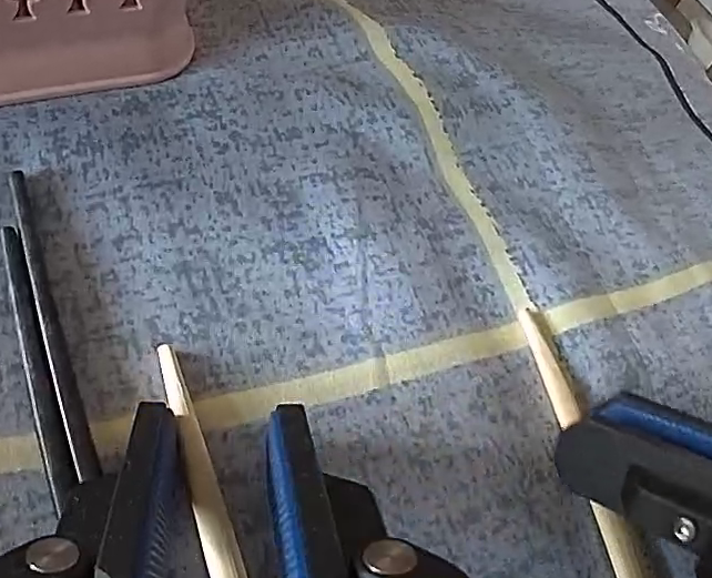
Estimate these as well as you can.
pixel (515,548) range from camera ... 13.9 cm
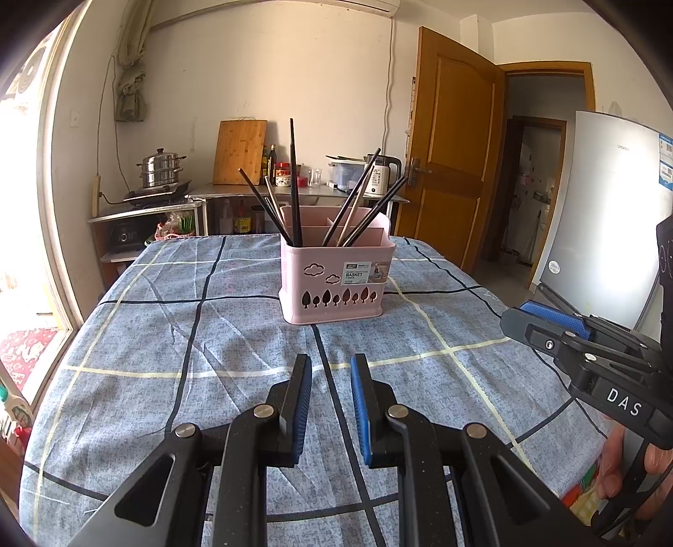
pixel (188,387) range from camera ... 22.8 cm
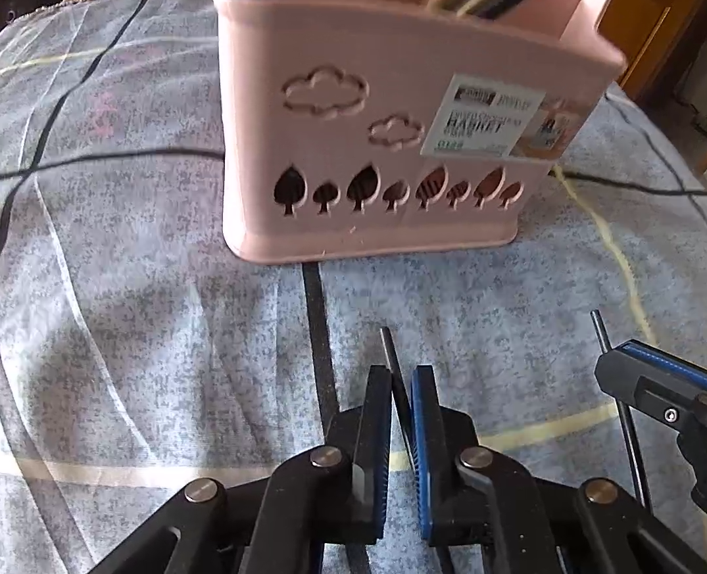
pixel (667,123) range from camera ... 217.8 cm
